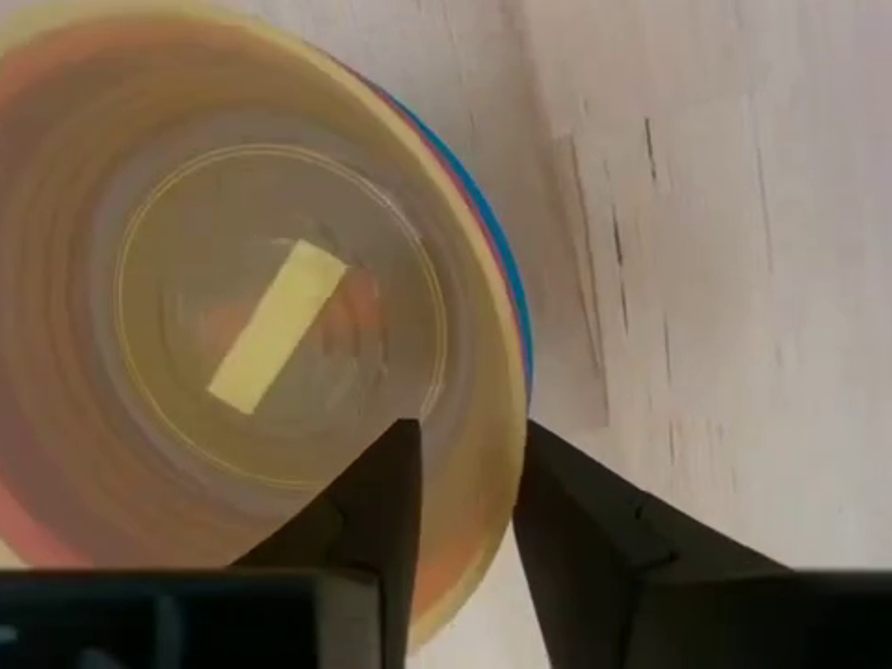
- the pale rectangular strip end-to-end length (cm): 4
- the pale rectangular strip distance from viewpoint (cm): 14
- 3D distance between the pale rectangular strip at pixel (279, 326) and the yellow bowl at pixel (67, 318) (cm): 5
